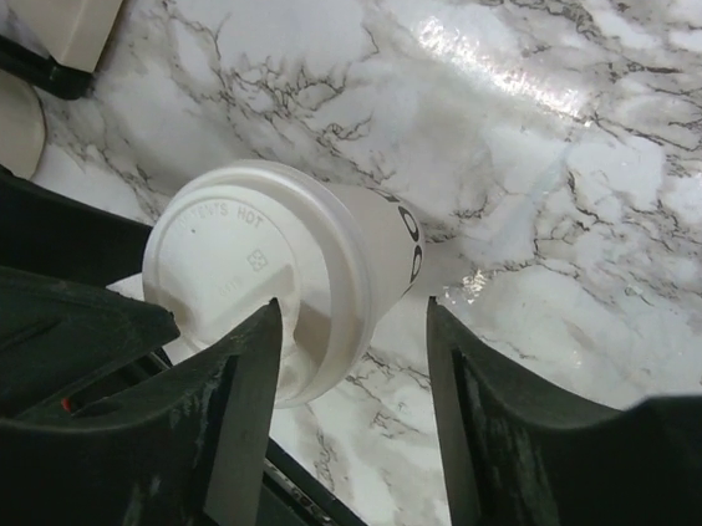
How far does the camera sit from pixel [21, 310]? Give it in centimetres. 15cm from the camera.
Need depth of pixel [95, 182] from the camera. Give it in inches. Around 15in.
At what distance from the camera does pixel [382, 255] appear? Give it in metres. Its depth is about 0.18m.
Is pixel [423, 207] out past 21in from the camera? No
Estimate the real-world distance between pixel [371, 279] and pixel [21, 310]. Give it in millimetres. They're about 106mm apart.
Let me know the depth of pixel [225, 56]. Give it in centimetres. Somewhere near 30cm.
